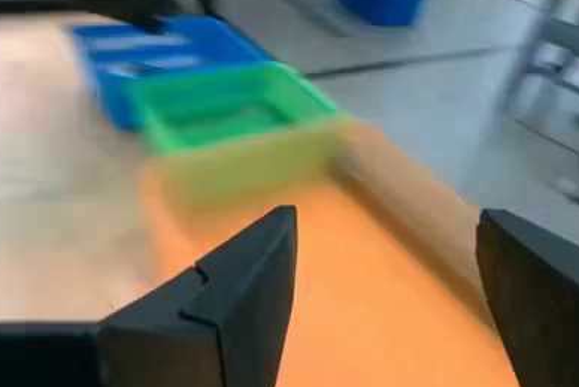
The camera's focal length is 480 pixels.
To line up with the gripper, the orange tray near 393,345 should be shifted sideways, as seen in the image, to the left.
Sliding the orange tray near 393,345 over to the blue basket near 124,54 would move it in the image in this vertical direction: up.
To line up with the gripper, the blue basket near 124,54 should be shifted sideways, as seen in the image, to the right.
